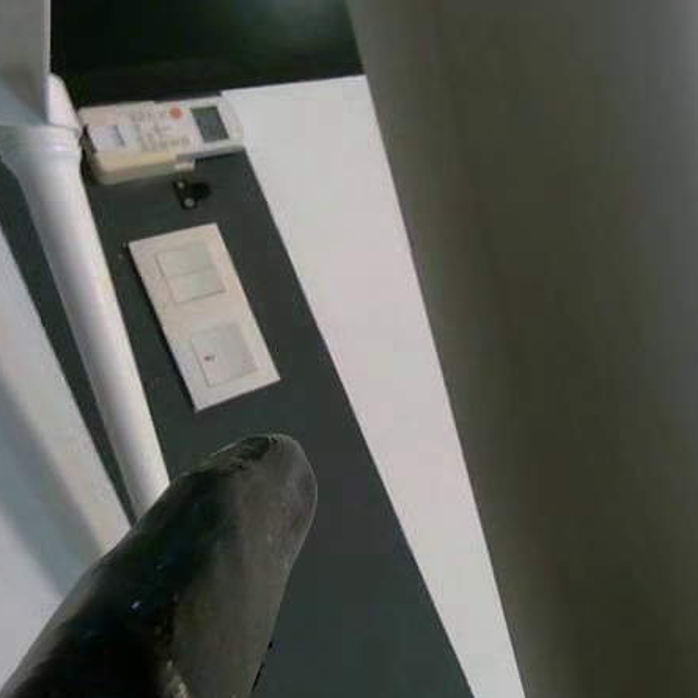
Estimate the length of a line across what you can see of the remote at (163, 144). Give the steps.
Actual span ≈ 6.5 cm
Opposite edges: (158, 103), (167, 173)
Apparent span = √((167 − 158)² + (173 − 103)²) = 71 px
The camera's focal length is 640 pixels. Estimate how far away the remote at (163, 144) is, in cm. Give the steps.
Depth = focal length × actual span ÷ apparent span = 640 × 6.5 ÷ 71 = 58.6 cm
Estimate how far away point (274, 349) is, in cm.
57.3
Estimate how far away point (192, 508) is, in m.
0.07
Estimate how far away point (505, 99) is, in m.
0.06
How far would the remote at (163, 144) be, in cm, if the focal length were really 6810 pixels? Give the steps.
Depth = focal length × actual span ÷ apparent span = 6810 × 6.5 ÷ 71 = 623.5 cm
